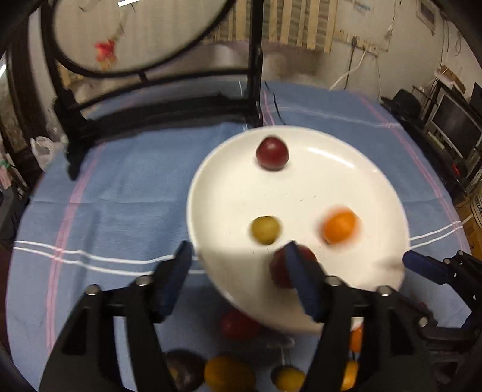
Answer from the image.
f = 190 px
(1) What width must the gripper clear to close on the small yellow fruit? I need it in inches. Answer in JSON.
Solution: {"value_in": 1}
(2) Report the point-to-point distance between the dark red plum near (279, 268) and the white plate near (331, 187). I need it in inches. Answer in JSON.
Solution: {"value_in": 6}
